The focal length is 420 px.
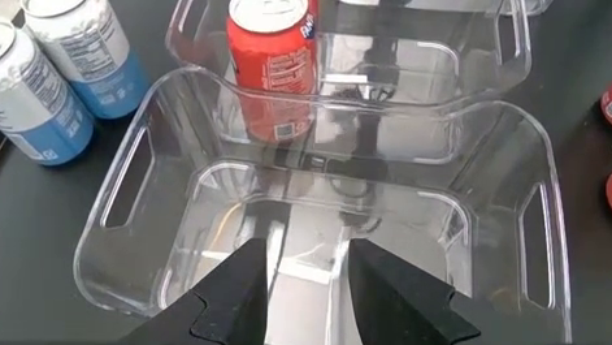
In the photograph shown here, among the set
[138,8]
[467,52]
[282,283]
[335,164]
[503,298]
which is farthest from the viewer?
[138,8]

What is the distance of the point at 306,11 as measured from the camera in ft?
0.941

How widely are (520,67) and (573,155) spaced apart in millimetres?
139

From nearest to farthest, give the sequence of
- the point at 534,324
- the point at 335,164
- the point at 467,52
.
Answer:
the point at 534,324
the point at 335,164
the point at 467,52

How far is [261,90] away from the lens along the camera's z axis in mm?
304

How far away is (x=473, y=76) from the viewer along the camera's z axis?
0.401 m

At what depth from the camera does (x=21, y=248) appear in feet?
1.109

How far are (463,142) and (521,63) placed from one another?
0.062 meters

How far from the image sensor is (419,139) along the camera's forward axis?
1.049 feet

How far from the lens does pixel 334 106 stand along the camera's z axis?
11.92 inches

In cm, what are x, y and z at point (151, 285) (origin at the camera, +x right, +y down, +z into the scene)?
(-11.8, 8.6, 31.1)

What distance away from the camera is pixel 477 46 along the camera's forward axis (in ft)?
1.314

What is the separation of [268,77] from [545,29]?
0.325 metres

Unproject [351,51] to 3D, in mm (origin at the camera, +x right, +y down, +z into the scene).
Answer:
(46, -125, 444)

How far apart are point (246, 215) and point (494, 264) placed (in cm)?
19.0

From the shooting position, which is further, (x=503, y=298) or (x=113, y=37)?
(x=113, y=37)

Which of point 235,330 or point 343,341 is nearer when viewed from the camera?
point 235,330

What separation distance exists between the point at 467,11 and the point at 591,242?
0.816 ft

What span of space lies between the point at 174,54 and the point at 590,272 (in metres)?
0.351

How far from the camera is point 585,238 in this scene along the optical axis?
33.9 cm

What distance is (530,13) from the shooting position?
1.524 ft

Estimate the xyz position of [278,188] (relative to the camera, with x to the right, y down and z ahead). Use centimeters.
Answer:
(-2.4, 1.4, 36.3)
